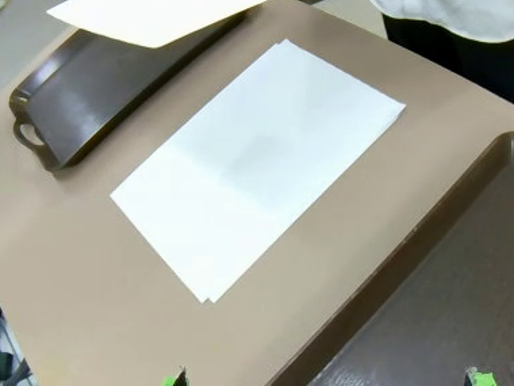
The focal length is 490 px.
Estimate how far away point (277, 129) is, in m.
0.559
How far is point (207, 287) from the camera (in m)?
0.488
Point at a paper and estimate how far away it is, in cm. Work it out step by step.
Pixel: (242, 169)
Endpoints: (158, 253), (340, 71)
Apparent size = √((340 - 158)² + (253 - 71)²) = 257 px
Real size ≈ 30.7 cm
Distance = focal length × real size / apparent size = 490 × 30.7 / 257 = 58.5 cm
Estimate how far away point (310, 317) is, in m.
0.450
